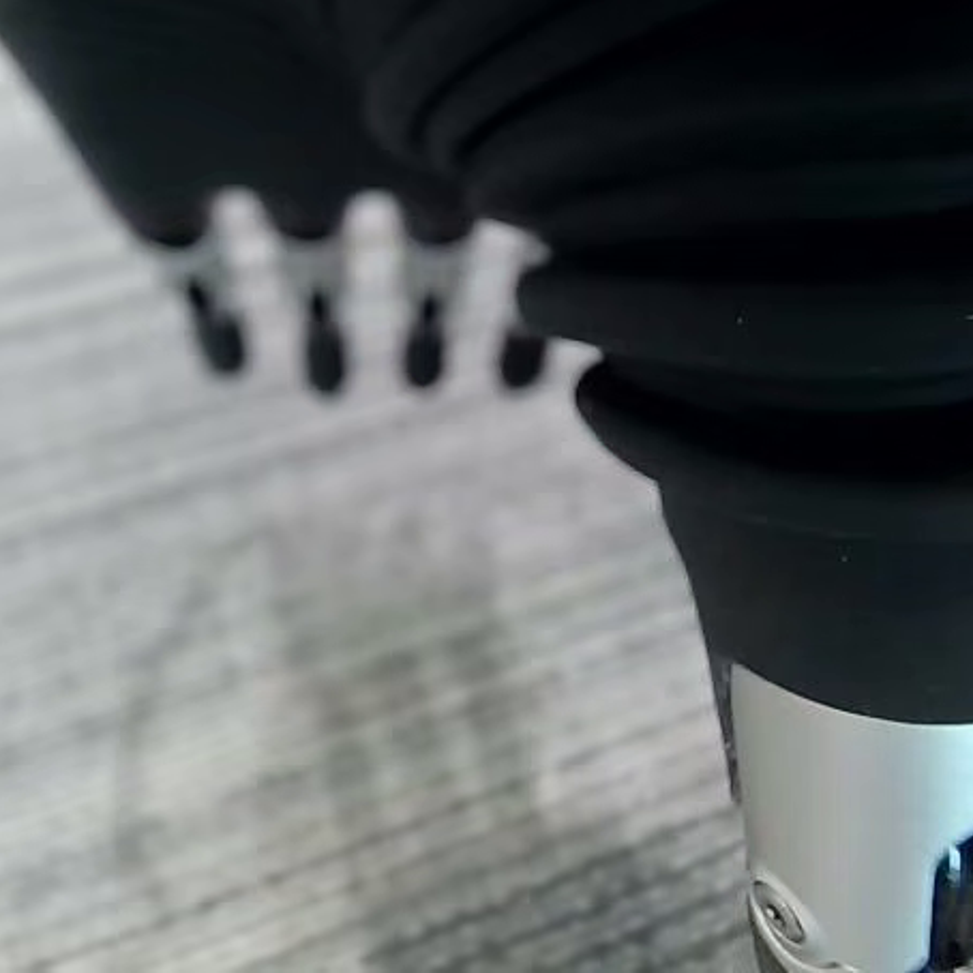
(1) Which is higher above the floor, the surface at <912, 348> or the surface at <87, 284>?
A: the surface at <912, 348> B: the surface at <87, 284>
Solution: A: the surface at <912, 348>
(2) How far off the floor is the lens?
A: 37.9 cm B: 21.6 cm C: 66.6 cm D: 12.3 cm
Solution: B: 21.6 cm
